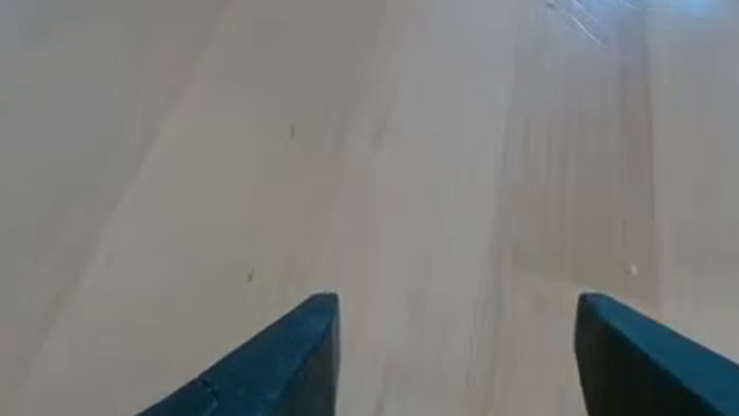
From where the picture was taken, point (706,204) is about 199 mm away.
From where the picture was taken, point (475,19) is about 232 mm away.
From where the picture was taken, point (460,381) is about 158 mm away.
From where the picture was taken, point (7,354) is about 147 mm away.
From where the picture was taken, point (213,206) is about 175 mm away.
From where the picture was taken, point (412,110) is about 204 mm away.
